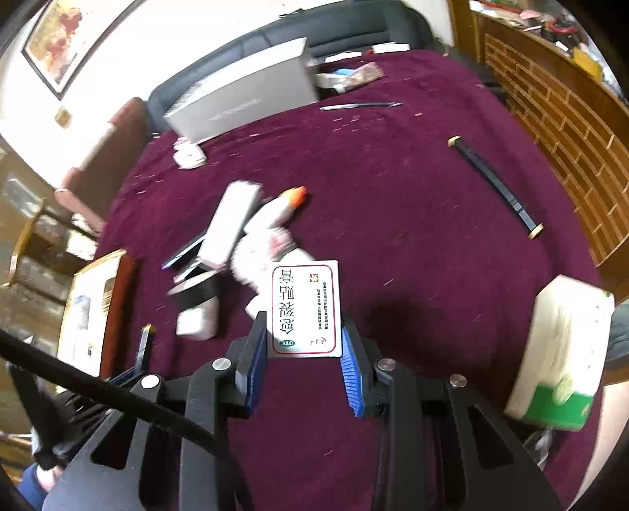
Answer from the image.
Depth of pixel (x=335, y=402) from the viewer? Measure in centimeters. 16.3cm.
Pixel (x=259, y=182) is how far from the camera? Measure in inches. 12.0in.
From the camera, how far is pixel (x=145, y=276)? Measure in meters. 0.314m.
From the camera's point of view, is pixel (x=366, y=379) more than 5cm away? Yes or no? Yes.
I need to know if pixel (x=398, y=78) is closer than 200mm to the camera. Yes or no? No.
